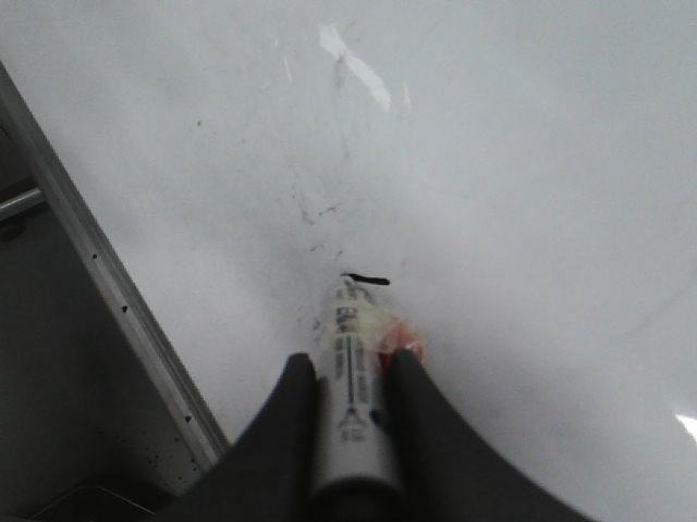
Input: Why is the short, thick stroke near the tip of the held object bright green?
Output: It's black, not green.
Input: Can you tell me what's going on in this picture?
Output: A dark gripper holds a white, marker-like object with dark lettering against a pale, smudged board with a metal edge.
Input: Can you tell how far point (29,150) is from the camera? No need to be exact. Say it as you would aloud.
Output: Twenty-nine centimetres.
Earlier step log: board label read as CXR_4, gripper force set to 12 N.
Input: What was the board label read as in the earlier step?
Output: It was read as CXR_4.
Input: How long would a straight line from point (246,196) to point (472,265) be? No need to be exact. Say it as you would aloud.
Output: Ten centimetres.
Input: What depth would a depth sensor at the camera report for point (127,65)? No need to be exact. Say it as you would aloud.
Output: Twenty-five centimetres.
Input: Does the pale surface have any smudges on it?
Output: Yes, there are faint dark smudges on it.
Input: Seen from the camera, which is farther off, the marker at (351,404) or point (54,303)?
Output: Point (54,303).
